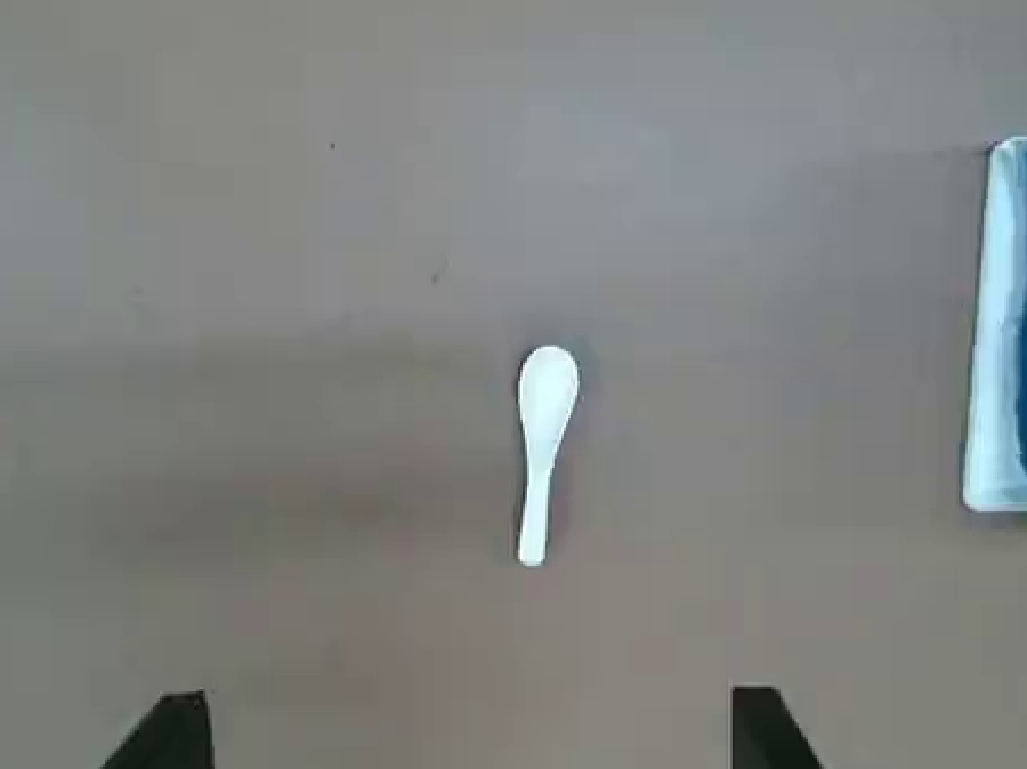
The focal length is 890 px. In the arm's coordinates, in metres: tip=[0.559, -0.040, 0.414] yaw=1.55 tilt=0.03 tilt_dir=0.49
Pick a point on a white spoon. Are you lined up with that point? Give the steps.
White spoon: at (548, 375)
Spot straight below the gripper: (506, 378)
Gap right in the image ≈ 0.027 m
Gap up in the image ≈ 0.004 m
Image right, in the arm's axes = (cos(yaw), sin(yaw)) = (cos(1.55), sin(1.55)) = (0.021, 1.000)
Image up, in the arm's axes = (-sin(yaw), cos(yaw)) = (-1.000, 0.021)
Move = gap right × image right + gap up × image up = 0.027 × (0.021, 1.000) + 0.004 × (-1.000, 0.021) = (-0.003, 0.027) m
Target = tip + move = (0.559, -0.040) + (-0.003, 0.027) = (0.556, -0.013) m
Length of the move = √((-0.003)² + 0.027²) = 0.027 m
Lined up (within 0.02 m)? 0.027 ≥ 0.02, so no
